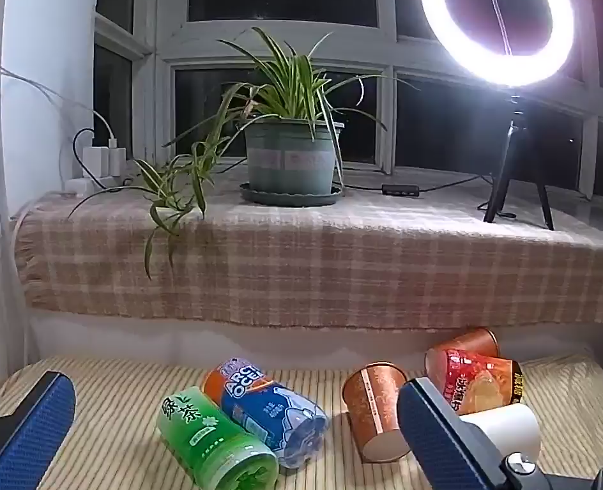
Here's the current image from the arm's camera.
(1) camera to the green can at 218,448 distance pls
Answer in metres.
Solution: approximately 0.282 metres
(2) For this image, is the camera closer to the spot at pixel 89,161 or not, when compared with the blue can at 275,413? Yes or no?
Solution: no
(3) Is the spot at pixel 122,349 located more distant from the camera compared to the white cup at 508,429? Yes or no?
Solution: yes
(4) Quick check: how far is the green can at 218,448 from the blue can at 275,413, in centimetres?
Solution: approximately 6.7 centimetres
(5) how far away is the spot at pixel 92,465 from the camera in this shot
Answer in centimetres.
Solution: approximately 30.1 centimetres
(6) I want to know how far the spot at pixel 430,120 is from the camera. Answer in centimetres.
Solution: approximately 121.5 centimetres
